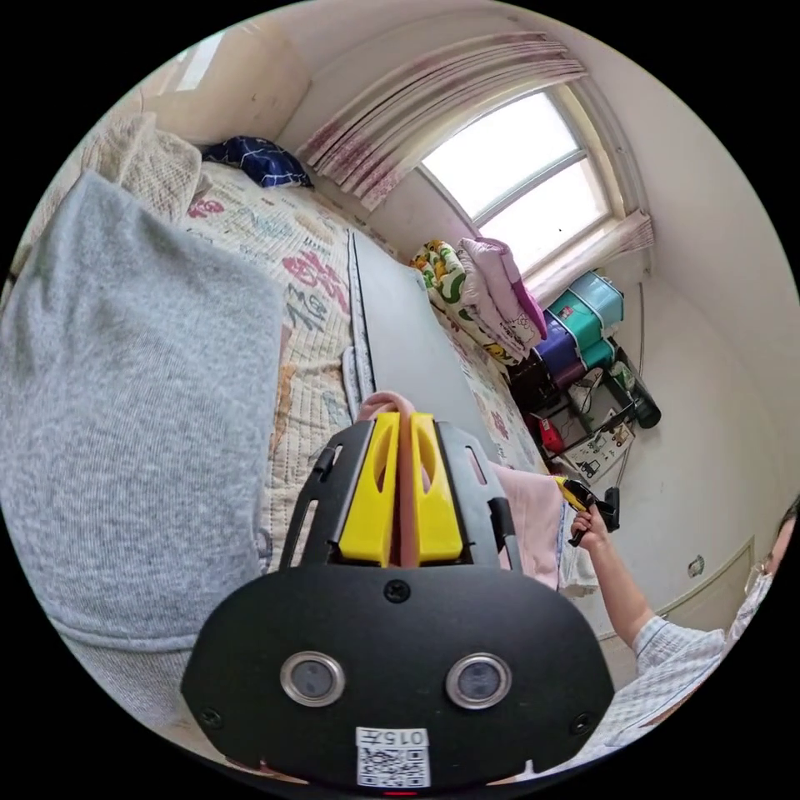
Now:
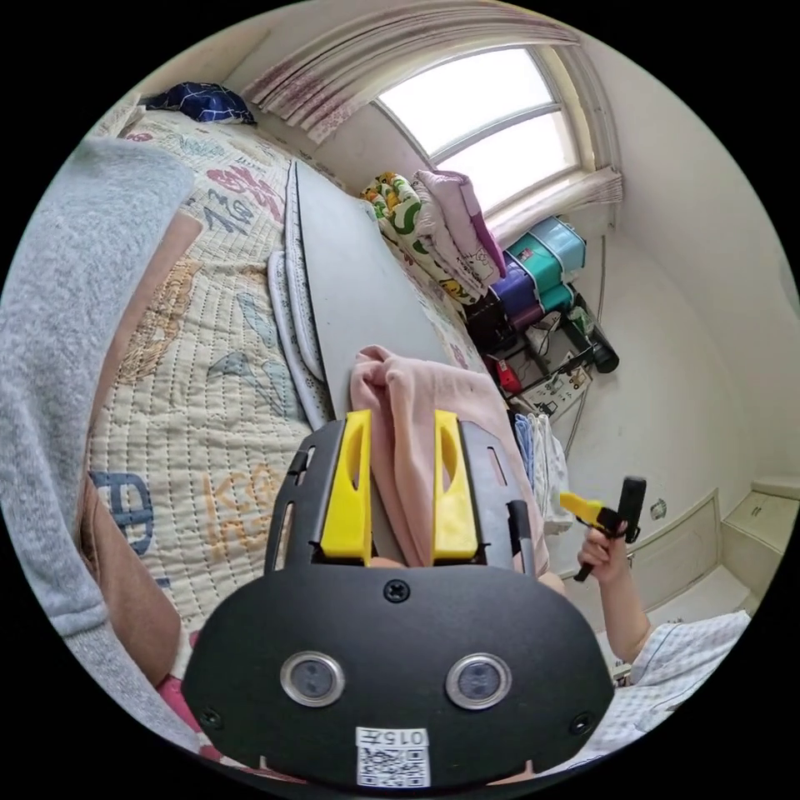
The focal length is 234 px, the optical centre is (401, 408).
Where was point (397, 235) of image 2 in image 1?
[444, 304]
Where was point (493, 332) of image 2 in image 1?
[537, 391]
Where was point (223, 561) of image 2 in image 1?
hidden
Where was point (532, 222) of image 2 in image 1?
[570, 279]
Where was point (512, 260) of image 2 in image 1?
[553, 318]
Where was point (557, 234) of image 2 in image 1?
[595, 289]
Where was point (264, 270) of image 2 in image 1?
[339, 366]
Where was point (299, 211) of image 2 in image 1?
[362, 299]
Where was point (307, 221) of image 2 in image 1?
[369, 309]
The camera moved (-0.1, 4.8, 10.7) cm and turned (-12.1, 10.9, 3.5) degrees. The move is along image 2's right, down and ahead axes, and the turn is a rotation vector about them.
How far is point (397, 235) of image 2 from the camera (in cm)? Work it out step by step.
Same point in image 1: (444, 304)
Lens distortion: too large to triangulate
Estimated depth: about 114.5 cm
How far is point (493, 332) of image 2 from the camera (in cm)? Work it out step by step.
Same point in image 1: (537, 391)
Lens distortion: too large to triangulate
Estimated depth: about 241.6 cm
